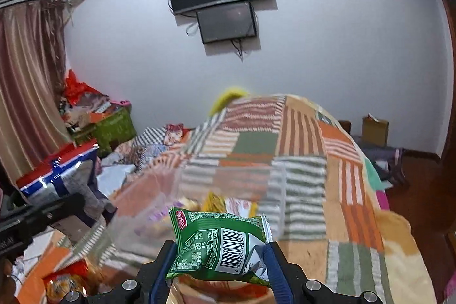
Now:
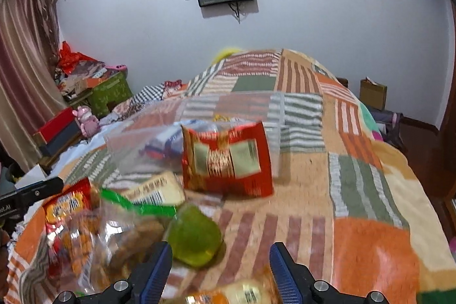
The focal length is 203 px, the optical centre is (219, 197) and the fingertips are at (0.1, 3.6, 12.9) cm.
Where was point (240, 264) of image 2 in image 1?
out of view
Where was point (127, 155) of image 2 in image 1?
[123, 229]
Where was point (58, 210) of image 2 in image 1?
[58, 288]
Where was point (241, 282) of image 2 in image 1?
out of view
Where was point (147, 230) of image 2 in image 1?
out of view
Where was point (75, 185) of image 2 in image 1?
[73, 265]
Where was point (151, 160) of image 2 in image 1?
[147, 239]
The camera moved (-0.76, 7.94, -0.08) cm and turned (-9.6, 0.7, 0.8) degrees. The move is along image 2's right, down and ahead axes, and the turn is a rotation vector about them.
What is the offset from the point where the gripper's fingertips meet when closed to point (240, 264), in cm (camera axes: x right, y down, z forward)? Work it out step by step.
Same point in image 1: out of view, so can't triangulate
Depth ≈ 16.7 cm
Right of the camera ≈ 1.8 cm
Down from the camera ≈ 5.8 cm
Offset = (right, down, depth) − fingertips = (1.8, 5.8, 16.7) − (0.1, 3.6, 12.9) = (1.7, 2.2, 3.8) cm
Between the fingers? no
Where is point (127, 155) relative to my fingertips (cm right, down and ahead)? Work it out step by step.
Same point in image 1: (123, 229)
Lens distortion: too large to triangulate
Depth ≈ 28.2 cm
Right of the camera ≈ -14.0 cm
Down from the camera ≈ -6.4 cm
Offset = (right, down, depth) − fingertips = (-14.0, -6.4, 28.2) − (0.1, 3.6, 12.9) = (-14.1, -10.0, 15.3) cm
Between the fingers? no
